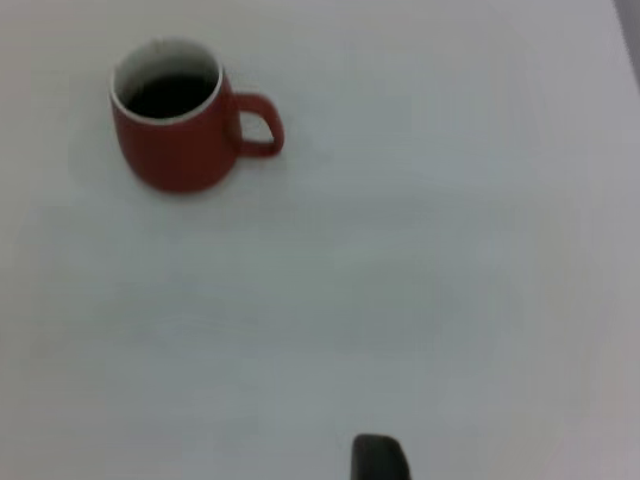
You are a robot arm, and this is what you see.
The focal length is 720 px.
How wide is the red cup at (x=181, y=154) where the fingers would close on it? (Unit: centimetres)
9.3
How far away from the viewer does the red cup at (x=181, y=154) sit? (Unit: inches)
20.5
